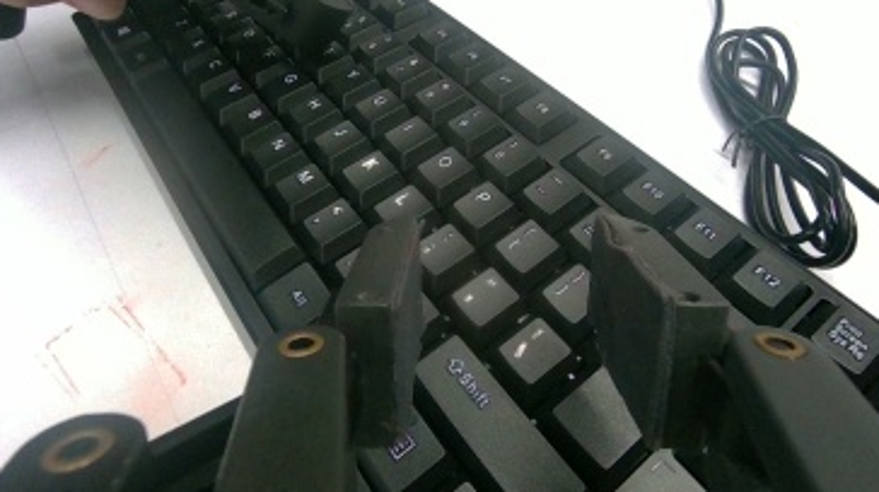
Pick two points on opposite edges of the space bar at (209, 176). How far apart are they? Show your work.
True span ≈ 1.7 cm
Edges: (191, 190), (234, 159)
Span in the image = √((234 − 191)² + (190 − 159)²) = 53 px
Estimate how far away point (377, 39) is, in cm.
20.4
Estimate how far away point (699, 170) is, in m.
0.19
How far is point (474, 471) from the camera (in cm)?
11.5
